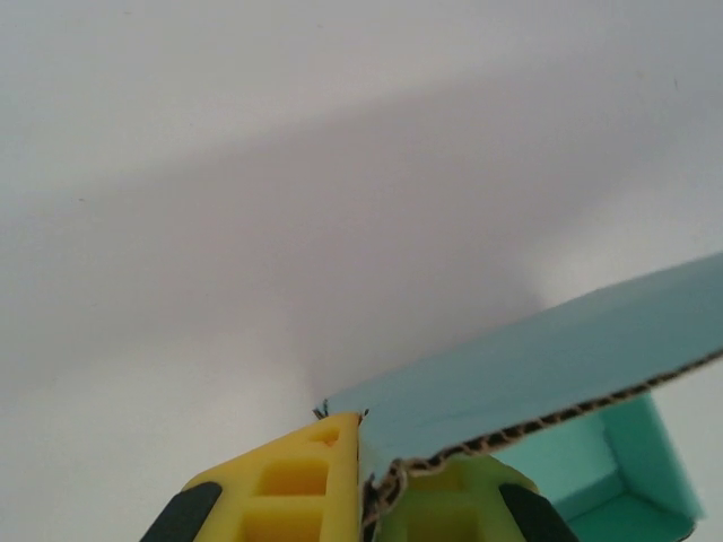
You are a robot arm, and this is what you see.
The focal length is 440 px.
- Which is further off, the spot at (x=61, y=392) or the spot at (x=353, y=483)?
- the spot at (x=61, y=392)
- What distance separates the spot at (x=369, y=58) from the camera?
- 12.3 inches
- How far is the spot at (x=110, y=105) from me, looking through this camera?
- 11.0 inches
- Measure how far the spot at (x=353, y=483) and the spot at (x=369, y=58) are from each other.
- 12.1 inches
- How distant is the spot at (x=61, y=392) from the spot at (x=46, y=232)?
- 3.6 inches
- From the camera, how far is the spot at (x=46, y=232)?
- 9.9 inches
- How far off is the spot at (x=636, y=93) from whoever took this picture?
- 12.8 inches
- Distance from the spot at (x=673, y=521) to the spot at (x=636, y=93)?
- 11.1 inches
